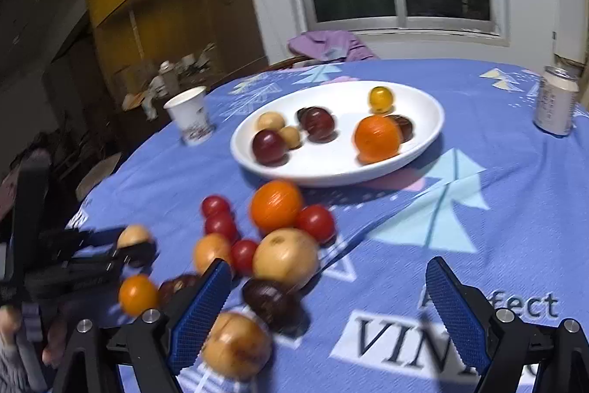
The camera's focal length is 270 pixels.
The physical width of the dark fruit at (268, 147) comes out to 35 millimeters.
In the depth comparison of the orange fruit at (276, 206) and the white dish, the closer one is the orange fruit.
